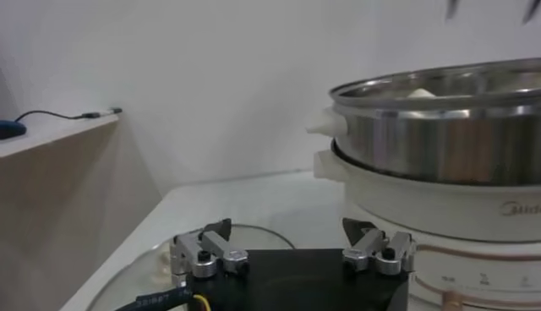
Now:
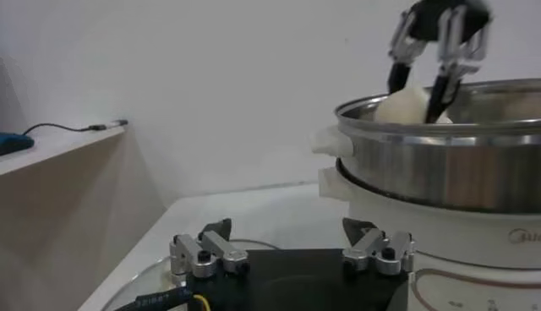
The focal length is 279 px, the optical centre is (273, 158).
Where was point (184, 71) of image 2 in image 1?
[178, 57]
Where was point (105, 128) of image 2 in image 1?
[98, 115]
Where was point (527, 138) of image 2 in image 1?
[521, 108]
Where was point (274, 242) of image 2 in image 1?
[270, 226]
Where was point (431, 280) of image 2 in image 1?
[426, 256]
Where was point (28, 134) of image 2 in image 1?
[20, 121]
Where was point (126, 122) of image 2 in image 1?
[120, 111]
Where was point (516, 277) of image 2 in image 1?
[509, 250]
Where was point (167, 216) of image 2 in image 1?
[163, 204]
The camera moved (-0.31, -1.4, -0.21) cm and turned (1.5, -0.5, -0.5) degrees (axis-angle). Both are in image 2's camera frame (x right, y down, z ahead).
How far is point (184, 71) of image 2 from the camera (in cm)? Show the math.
Match in image 1: (178, 57)
Lens distortion: small
Corrected for the turn = (178, 57) rotated by (-1.5, 0.5, 0.5) degrees = (182, 65)
Shift in y = 65 − 71 = -6 px, too small to triangulate
Estimated depth ≈ 63.9 cm
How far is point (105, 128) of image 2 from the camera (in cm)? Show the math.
Match in image 1: (98, 115)
Lens distortion: small
Corrected for the turn = (98, 115) rotated by (-1.5, 0.5, 0.5) degrees = (102, 121)
Shift in y = 121 − 128 = -7 px, too small to triangulate
Estimated depth ≈ 64.0 cm
